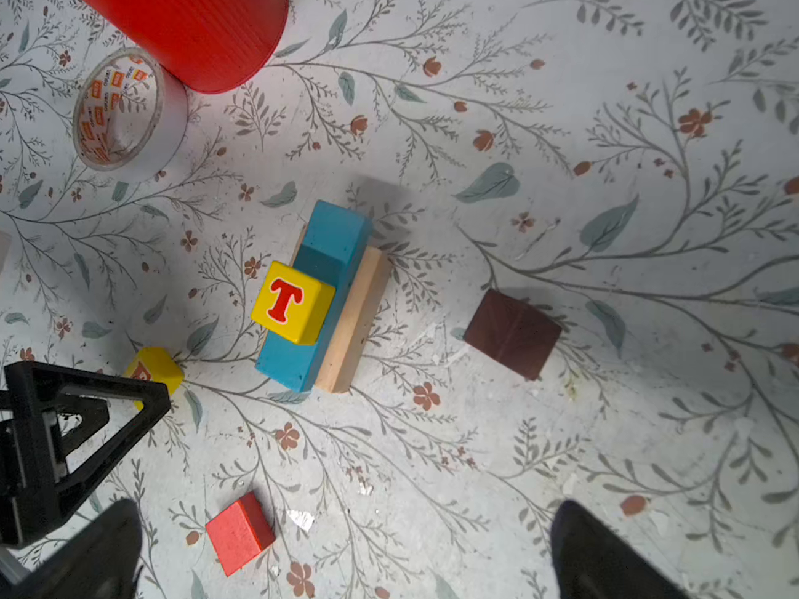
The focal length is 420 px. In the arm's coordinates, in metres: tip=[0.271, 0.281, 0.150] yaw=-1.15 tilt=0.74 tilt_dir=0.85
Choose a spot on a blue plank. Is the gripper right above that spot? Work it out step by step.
Blue plank: at (329, 255)
Spot straight below the gripper: (435, 438)
Offset right in the image ≈ -0.042 m
Offset up in the image ≈ 0.087 m
Image right, in the arm's axes = (cos(yaw), sin(yaw)) = (cos(-1.15), sin(-1.15)) = (0.408, -0.913)
Image up, in the arm's axes = (-sin(yaw), cos(yaw)) = (0.913, 0.408)
Move = offset right × image right + offset up × image up = -0.042 × (0.408, -0.913) + 0.087 × (0.913, 0.408) = (0.062, 0.074) m
Goal = tip + move = (0.271, 0.281) + (0.062, 0.074) = (0.333, 0.355) m
Distance to move = √(0.062² + 0.074²) = 0.097 m
Lined up (within 0.02 m)? 0.097 ≥ 0.02, so no
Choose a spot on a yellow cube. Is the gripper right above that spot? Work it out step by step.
Yellow cube: at (292, 306)
Spot straight below the gripper: (435, 438)
Offset right in the image ≈ -0.053 m
Offset up in the image ≈ 0.060 m
Image right, in the arm's axes = (cos(yaw), sin(yaw)) = (cos(-1.15), sin(-1.15)) = (0.408, -0.913)
Image up, in the arm's axes = (-sin(yaw), cos(yaw)) = (0.913, 0.408)
Move = offset right × image right + offset up × image up = -0.053 × (0.408, -0.913) + 0.060 × (0.913, 0.408) = (0.033, 0.073) m
Goal = tip + move = (0.271, 0.281) + (0.033, 0.073) = (0.304, 0.354) m
Distance to move = √(0.033² + 0.073²) = 0.080 m
Lined up (within 0.02 m)? 0.080 ≥ 0.02, so no
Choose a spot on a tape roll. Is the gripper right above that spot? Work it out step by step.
Tape roll: at (132, 101)
Spot straight below the gripper: (435, 438)
Offset right in the image ≈ -0.233 m
Offset up in the image ≈ 0.237 m
Image right, in the arm's axes = (cos(yaw), sin(yaw)) = (cos(-1.15), sin(-1.15)) = (0.408, -0.913)
Image up, in the arm's axes = (-sin(yaw), cos(yaw)) = (0.913, 0.408)
Move = offset right × image right + offset up × image up = -0.233 × (0.408, -0.913) + 0.237 × (0.913, 0.408) = (0.121, 0.309) m
Goal = tip + move = (0.271, 0.281) + (0.121, 0.309) = (0.392, 0.590) m
Distance to move = √(0.121² + 0.309²) = 0.332 m
Lined up (within 0.02 m)? 0.332 ≥ 0.02, so no
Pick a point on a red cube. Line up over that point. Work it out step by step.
Red cube: at (239, 530)
Spot straight below the gripper: (435, 438)
Offset right in the image ≈ -0.112 m
Offset up in the image ≈ -0.050 m
Image right, in the arm's axes = (cos(yaw), sin(yaw)) = (cos(-1.15), sin(-1.15)) = (0.408, -0.913)
Image up, in the arm's axes = (-sin(yaw), cos(yaw)) = (0.913, 0.408)
Move = offset right × image right + offset up × image up = -0.112 × (0.408, -0.913) + (-0.050) × (0.913, 0.408) = (-0.091, 0.082) m
Goal = tip + move = (0.271, 0.281) + (-0.091, 0.082) = (0.180, 0.363) m
Distance to move = √((-0.091)² + 0.082²) = 0.122 m
Lined up to begin with (within 0.02 m)? 0.122 ≥ 0.02, so no
